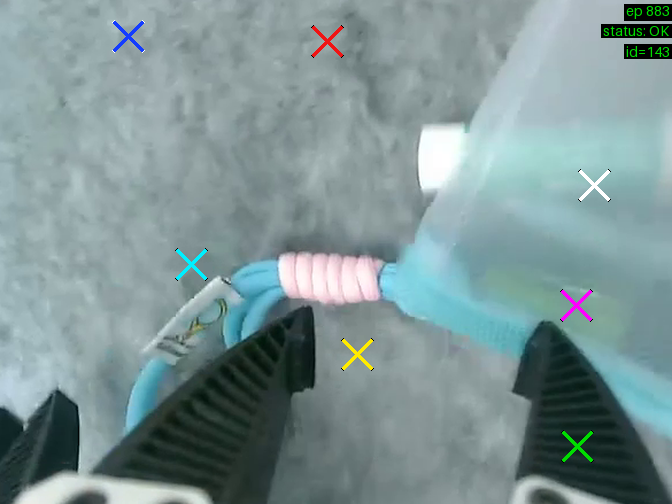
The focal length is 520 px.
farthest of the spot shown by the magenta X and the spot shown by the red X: spot shown by the red X
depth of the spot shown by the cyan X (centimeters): 19.5
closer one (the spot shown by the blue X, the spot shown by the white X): spot shown by the white X
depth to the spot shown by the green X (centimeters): 8.7
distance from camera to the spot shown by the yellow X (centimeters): 17.1
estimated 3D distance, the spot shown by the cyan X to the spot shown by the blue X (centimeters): 9.1
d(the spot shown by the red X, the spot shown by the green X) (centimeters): 13.9
